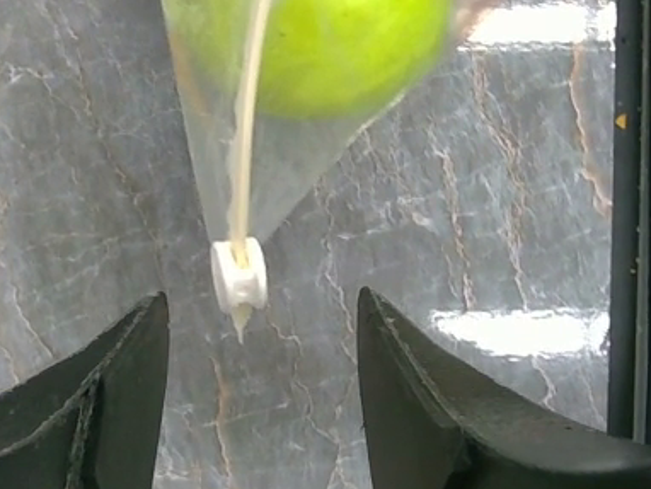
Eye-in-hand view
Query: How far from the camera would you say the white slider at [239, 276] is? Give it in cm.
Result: 14.1 centimetres
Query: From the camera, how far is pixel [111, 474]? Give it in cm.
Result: 9.4 centimetres
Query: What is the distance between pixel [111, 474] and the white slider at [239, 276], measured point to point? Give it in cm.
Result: 5.5 centimetres
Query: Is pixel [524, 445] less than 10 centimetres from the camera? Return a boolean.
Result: true
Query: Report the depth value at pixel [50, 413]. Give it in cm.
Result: 8.1 centimetres
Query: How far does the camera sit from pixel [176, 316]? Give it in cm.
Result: 32.0 centimetres
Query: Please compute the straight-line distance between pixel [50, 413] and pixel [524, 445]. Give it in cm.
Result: 5.5 centimetres
